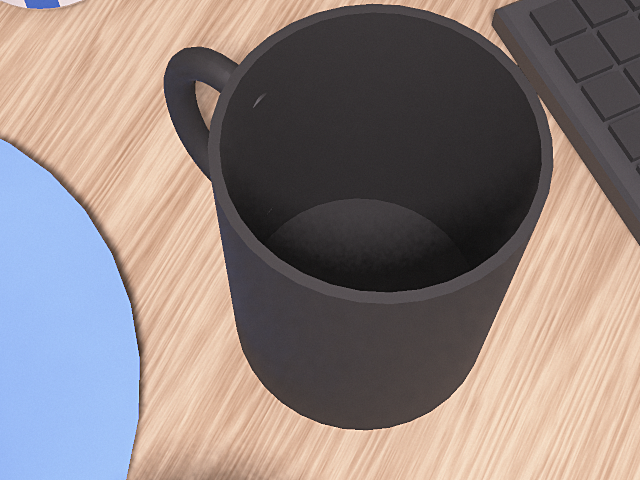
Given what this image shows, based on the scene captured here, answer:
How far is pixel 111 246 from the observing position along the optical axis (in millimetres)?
388

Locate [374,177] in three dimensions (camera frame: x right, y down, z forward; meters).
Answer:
(0.019, -0.022, 0.377)

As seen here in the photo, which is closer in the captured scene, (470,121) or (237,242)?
(237,242)

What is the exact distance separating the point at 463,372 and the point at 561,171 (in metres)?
0.099

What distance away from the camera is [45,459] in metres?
0.343

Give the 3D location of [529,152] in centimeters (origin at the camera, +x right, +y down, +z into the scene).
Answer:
(5.7, -2.4, 28.8)

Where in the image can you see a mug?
(367, 202)

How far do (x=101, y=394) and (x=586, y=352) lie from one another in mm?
167

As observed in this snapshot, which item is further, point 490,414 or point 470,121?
point 490,414

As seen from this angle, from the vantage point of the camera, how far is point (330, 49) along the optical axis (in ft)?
0.999

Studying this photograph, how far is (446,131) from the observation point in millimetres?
334

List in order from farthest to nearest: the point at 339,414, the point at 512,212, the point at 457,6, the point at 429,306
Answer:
the point at 457,6 → the point at 339,414 → the point at 512,212 → the point at 429,306

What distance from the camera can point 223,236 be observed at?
0.943 feet

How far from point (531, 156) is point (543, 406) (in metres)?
0.112

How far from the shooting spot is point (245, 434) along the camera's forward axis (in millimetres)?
358

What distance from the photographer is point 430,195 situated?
0.373m

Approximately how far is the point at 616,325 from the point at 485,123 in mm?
107

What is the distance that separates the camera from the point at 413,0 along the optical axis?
0.436m
